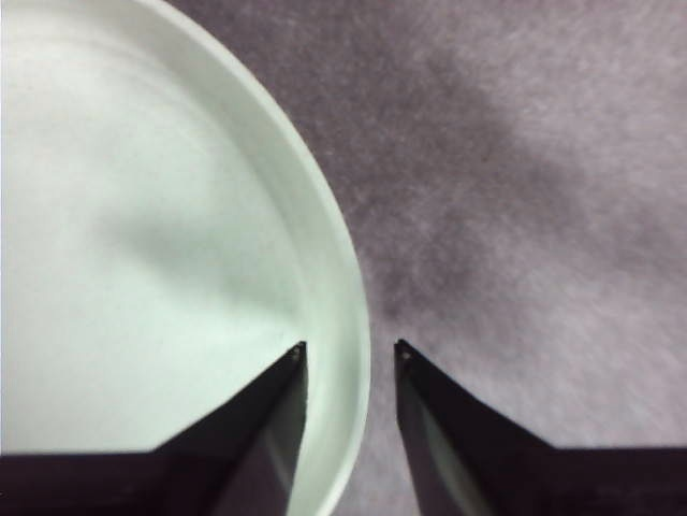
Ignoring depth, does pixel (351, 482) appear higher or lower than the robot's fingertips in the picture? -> Lower.
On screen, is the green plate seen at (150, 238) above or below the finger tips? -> Above.
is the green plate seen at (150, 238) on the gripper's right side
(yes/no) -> No.
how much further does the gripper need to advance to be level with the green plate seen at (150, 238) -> Approx. 3.4cm.
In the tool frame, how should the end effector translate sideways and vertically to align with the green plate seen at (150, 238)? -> Left by 6.4cm / up by 2.3cm.
